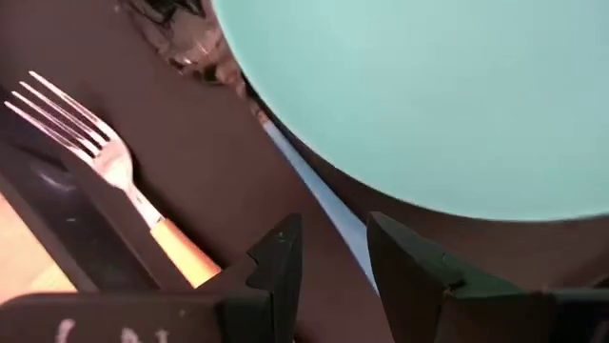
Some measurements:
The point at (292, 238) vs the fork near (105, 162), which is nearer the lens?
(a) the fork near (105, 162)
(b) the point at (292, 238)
b
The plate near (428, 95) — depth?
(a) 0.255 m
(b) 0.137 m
b
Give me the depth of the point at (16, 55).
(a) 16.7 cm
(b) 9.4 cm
a
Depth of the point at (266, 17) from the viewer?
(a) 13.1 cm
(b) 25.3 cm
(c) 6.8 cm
a
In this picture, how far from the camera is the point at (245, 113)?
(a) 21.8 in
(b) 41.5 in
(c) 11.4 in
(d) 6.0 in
d
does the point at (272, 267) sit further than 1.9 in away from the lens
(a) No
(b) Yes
b
